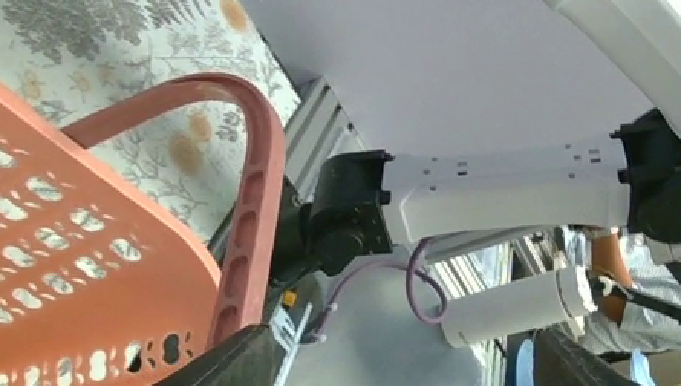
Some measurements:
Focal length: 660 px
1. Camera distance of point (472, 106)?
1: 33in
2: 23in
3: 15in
1
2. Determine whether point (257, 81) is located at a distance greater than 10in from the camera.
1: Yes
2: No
1
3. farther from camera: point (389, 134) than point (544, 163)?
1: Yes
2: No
1
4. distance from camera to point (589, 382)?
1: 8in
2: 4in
2
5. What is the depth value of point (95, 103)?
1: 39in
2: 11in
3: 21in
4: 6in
3
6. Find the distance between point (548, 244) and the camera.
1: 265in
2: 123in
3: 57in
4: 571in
3
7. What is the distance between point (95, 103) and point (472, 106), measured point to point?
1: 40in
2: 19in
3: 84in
2
